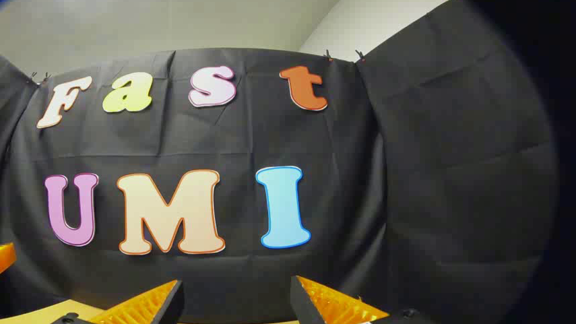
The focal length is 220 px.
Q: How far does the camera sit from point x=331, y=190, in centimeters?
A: About 79.4 cm
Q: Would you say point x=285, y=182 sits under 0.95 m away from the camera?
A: Yes
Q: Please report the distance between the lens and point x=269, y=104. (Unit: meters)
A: About 0.889 m
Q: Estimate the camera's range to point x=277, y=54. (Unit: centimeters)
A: About 108.2 cm
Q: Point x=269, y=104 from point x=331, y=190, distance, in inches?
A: About 18.5 in
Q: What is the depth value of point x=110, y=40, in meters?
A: About 1.090 m
